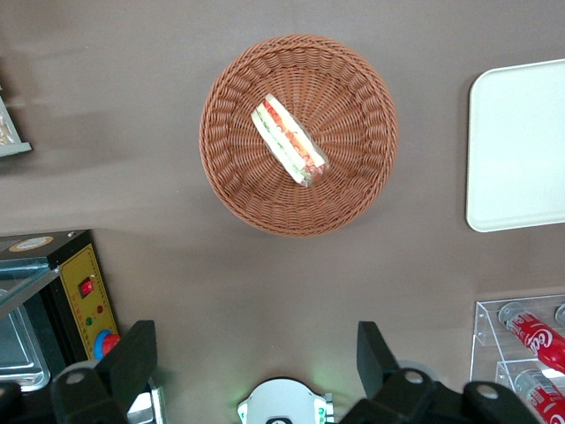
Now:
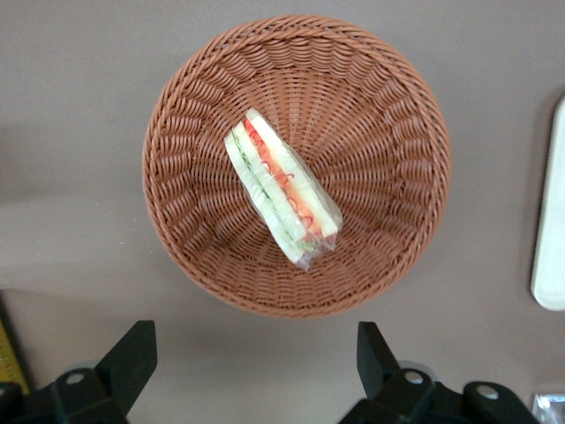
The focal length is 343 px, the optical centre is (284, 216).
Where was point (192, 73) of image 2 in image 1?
[232, 72]
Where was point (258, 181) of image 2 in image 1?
[274, 138]
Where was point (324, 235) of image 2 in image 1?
[316, 165]
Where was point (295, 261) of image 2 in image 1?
[299, 181]
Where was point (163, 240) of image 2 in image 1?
[212, 183]
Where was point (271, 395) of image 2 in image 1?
[284, 306]
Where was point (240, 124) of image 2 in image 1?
[261, 104]
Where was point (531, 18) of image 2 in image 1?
[447, 31]
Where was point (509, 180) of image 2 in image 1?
[444, 139]
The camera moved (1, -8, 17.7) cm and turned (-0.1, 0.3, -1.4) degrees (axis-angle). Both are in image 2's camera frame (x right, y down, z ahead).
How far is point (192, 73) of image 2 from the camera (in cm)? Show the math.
Match in image 1: (232, 72)
Lens distortion: small
Corrected for the turn = (232, 72) rotated by (0.1, -0.3, 1.4) degrees = (234, 70)
Disparity in x = 234 - 192 = 42 px
Pixels from centre = 234 - 284 = -50 px
Depth = (focal length * move right - pixels from centre * move ahead) / disparity = (343 * 1 - (-50) * 17.7) / 42 = (343 - (-885)) / 42 = 1228 / 42 = 29.2 cm
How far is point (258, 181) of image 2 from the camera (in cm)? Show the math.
Match in image 1: (274, 138)
Lens distortion: small
Corrected for the turn = (274, 138) rotated by (0.1, -0.3, 1.4) degrees = (274, 137)
Disparity in y = 137 - 181 = -44 px
Pixels from centre = 137 - 216 = -79 px
Depth = (focal length * move down - pixels from centre * move ahead) / disparity = (343 * (-8) - (-79) * 17.7) / (-44) = (-2744 - (-1398.3)) / (-44) = -1345.7 / (-44) = 30.6 cm
